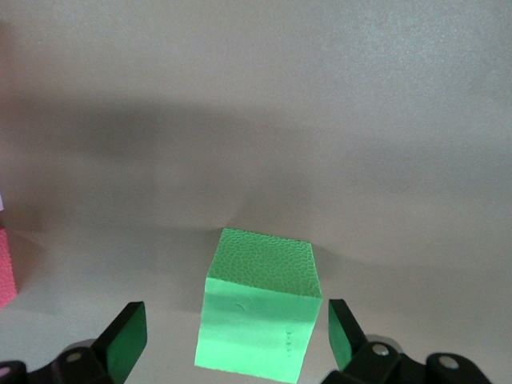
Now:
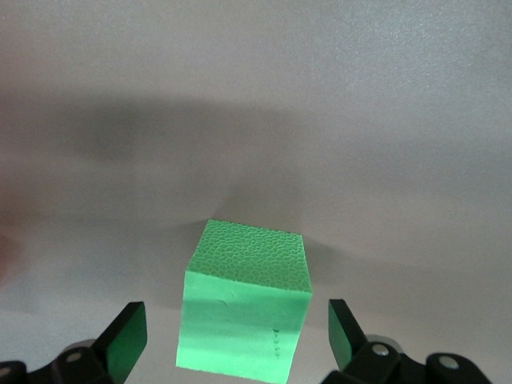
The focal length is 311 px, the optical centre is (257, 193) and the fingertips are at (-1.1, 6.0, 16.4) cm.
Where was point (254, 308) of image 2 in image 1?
[268, 312]
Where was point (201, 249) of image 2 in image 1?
[218, 256]
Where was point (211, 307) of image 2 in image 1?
[229, 311]
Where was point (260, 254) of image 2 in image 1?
[273, 261]
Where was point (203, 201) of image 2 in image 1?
[218, 210]
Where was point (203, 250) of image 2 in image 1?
[221, 258]
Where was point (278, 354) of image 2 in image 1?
[289, 355]
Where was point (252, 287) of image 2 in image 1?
[267, 292]
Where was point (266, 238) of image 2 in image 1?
[277, 246]
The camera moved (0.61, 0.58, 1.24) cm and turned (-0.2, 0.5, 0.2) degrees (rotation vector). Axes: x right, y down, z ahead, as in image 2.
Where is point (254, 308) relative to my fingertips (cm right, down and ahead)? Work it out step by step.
Match in image 1: (268, 312)
Lens distortion: small
With the camera's turn undone = (268, 312) rotated by (0.2, -0.5, -0.2) degrees = (266, 311)
Parallax in x = 266 - 254 = 12 px
Pixels from centre = 266 - 257 = 9 px
Depth = (focal length * move right - pixels from centre * move ahead) / parallax = (311 * 0.61 - 9 * 1.24) / 12 = (189.71 - 11.16) / 12 = 178.55 / 12 = 14.9 cm
Right of the camera = (x - centre x) * depth / focal length = (254 - 257) * 14.9 / 311 = -0.1 cm
Down from the camera = (y - centre y) * depth / focal length = (308 - 193) * 14.9 / 311 = 5.5 cm
Offset = (right, down, depth) - fingertips = (-0.1, 5.5, 14.9) - (-1.1, 6.0, 16.4) = (1.0, -0.5, -1.5) cm
Is that point where the fingertips would close? yes
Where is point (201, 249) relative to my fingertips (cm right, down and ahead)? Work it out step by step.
Match in image 1: (218, 256)
Lens distortion: small, but there's too little parallax to triangulate reliably
Depth ≈ 16.0 cm
Right of the camera = (x - centre x) * depth / focal length = (201 - 257) * 16.0 / 311 = -2.9 cm
Down from the camera = (y - centre y) * depth / focal length = (249 - 193) * 16.0 / 311 = 2.9 cm
Offset = (right, down, depth) - fingertips = (-2.9, 2.9, 16.0) - (-1.1, 6.0, 16.4) = (-1.8, -3.1, -0.4) cm
Is that point where the fingertips would close? no
